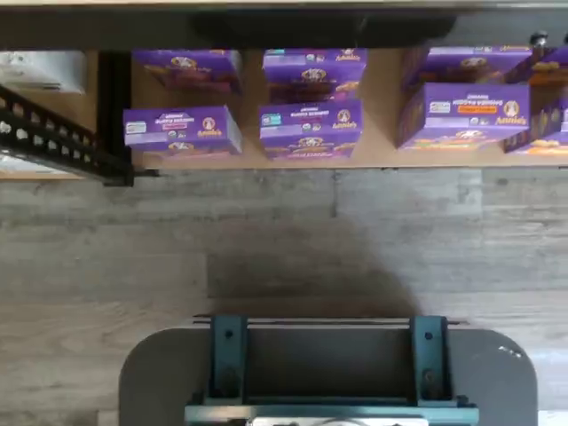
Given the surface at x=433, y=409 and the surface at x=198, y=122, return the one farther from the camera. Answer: The surface at x=198, y=122.
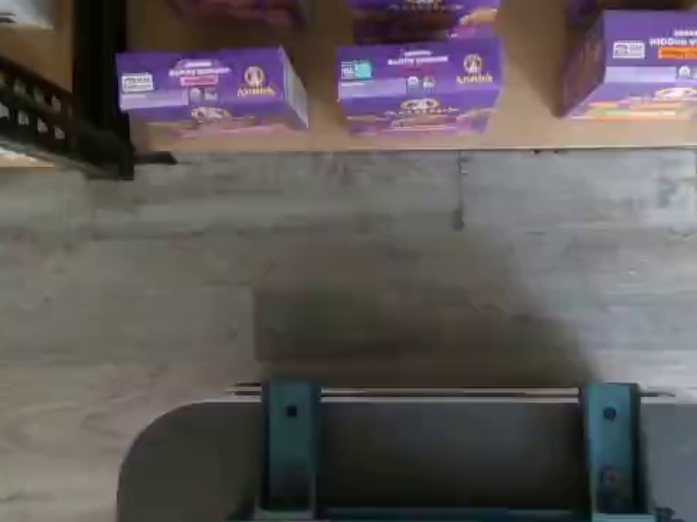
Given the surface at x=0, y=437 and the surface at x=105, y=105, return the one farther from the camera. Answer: The surface at x=0, y=437.
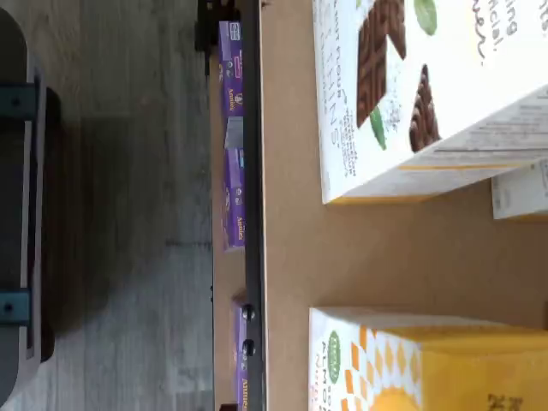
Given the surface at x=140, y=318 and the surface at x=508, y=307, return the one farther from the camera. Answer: The surface at x=140, y=318.
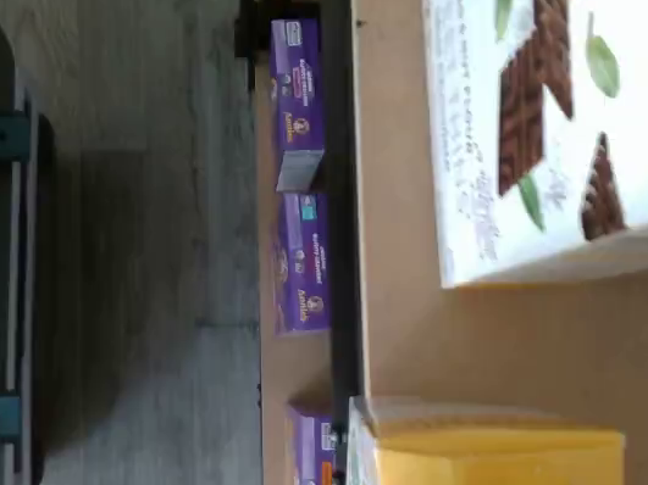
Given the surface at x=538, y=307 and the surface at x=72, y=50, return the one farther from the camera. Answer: The surface at x=72, y=50.
